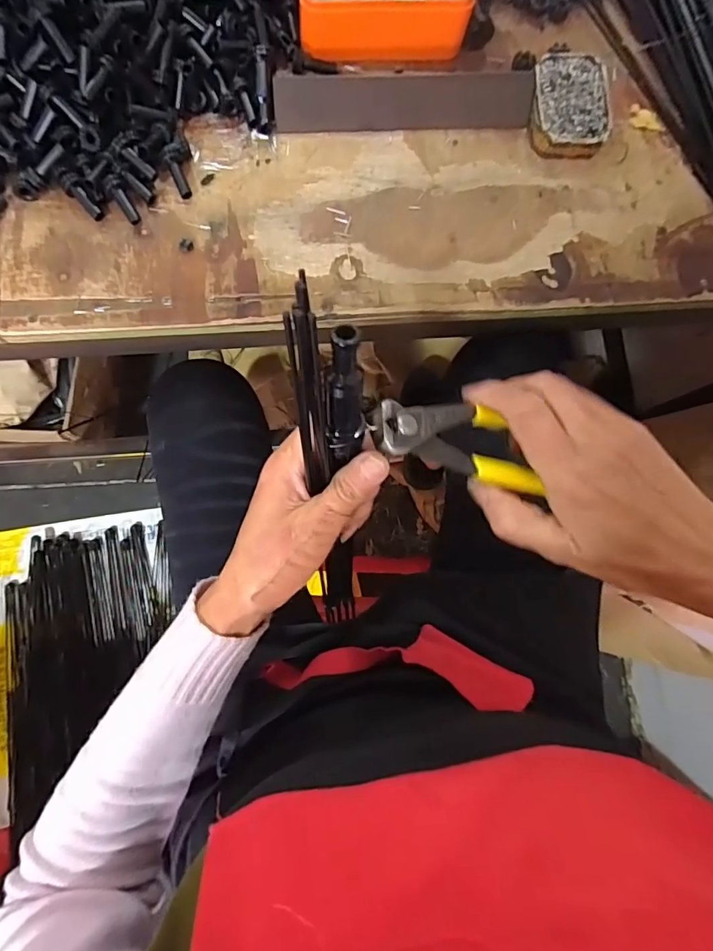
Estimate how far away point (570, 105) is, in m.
0.404
